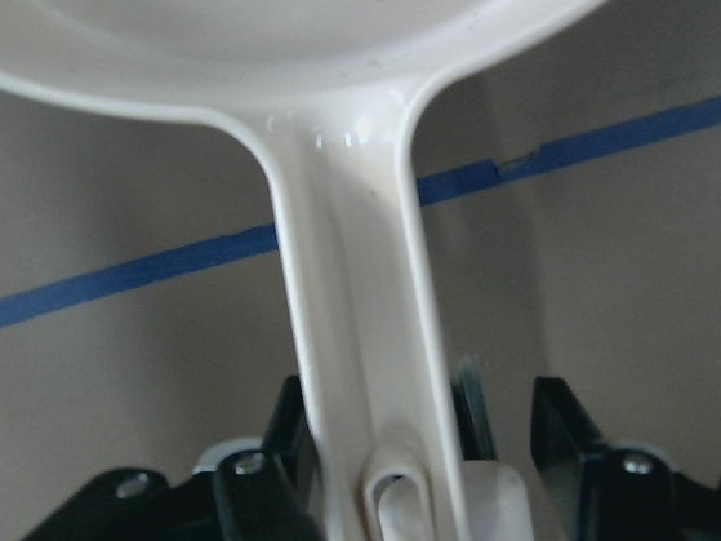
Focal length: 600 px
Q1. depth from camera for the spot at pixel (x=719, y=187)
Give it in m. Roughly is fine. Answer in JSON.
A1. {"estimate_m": 0.21}

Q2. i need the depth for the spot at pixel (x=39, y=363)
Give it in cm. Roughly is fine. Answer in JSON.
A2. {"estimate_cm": 22}

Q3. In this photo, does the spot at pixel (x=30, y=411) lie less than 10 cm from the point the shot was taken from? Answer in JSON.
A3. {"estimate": false}

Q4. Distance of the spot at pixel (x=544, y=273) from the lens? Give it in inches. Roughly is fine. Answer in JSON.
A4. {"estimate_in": 9}

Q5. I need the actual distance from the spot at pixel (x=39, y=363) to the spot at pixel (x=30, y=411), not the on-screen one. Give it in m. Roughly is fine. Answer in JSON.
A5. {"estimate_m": 0.02}

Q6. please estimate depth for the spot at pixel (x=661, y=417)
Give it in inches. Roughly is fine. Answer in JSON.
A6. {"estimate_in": 10}

